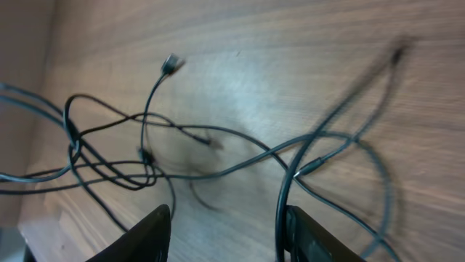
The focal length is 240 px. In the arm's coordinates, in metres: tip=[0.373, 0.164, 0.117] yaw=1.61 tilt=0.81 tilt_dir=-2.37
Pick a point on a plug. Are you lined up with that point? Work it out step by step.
Plug: pixel (173, 62)
Where the gripper would land if lowered straight down: (318, 188)
Error right in the picture ≈ -0.193 m
Error up in the picture ≈ 0.162 m
Picture right, in the arm's axes = (cos(yaw), sin(yaw)) = (cos(1.61), sin(1.61)) = (-0.039, 0.999)
Picture up, in the arm's axes = (-sin(yaw), cos(yaw)) = (-0.999, -0.039)
Move = error right · picture right + error up · picture up = -0.193 · (-0.039, 0.999) + 0.162 · (-0.999, -0.039) = (-0.154, -0.199) m
Target = tip + move = (0.373, 0.164) + (-0.154, -0.199) = (0.219, -0.035) m
Distance to move = √((-0.154)² + (-0.199)²) = 0.252 m
Lined up (within 0.02 m)? 0.252 ≥ 0.02, so no
